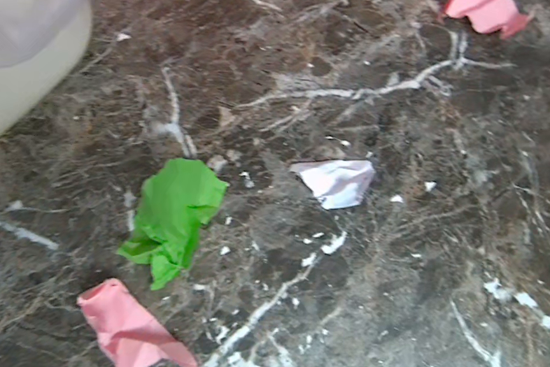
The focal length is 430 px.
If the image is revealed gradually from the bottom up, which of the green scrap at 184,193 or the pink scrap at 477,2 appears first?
the green scrap
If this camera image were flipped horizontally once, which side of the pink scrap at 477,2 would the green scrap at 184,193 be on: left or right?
right
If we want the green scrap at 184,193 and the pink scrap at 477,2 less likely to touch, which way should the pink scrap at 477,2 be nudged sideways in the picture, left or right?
right
